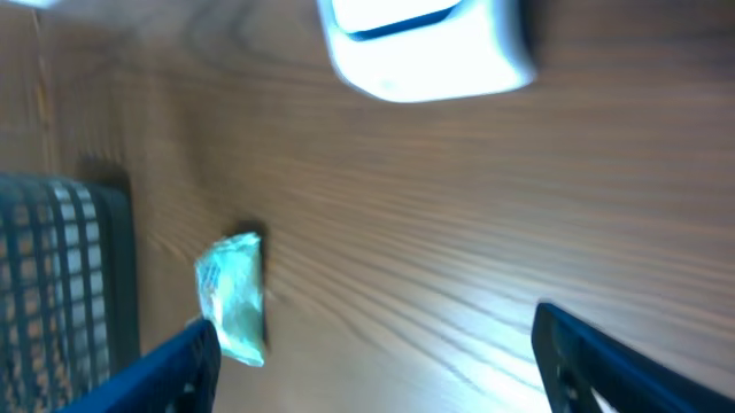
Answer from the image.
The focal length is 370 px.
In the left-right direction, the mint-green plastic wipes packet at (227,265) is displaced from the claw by 126 millimetres left.
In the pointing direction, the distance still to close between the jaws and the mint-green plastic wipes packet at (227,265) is 214 millimetres.
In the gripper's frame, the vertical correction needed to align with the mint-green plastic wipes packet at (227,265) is 120 millimetres down.
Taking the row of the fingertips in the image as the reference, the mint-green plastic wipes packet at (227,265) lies above it.
